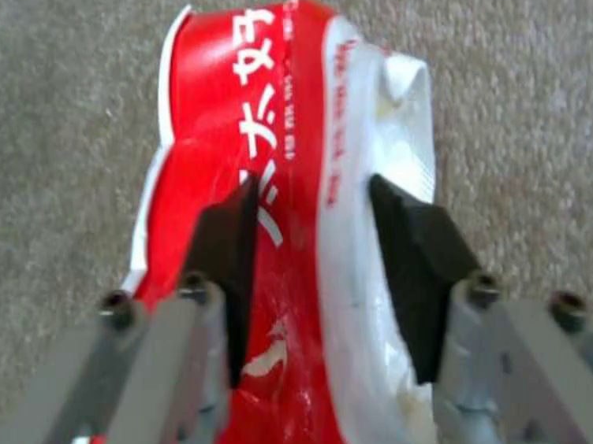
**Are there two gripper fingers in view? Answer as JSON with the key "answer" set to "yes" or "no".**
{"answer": "yes"}

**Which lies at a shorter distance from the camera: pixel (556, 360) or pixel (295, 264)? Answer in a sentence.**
From the camera's viewpoint, the closer of pixel (556, 360) and pixel (295, 264) is pixel (556, 360).

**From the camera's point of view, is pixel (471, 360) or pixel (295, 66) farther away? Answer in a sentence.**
Between pixel (295, 66) and pixel (471, 360), the more distant from the lens is pixel (295, 66).

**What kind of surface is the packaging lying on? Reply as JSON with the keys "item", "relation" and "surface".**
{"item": "packaging", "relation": "on", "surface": "speckled grey-brown surface"}

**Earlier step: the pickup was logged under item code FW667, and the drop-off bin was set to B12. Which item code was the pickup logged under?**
FW667

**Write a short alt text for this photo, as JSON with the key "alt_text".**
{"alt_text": "A robot gripper over a crumpled red and white package with white Chinese characters."}

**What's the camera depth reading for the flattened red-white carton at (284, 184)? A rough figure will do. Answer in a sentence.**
The distance between the camera and the flattened red-white carton at (284, 184) comes out to 14 centimetres.

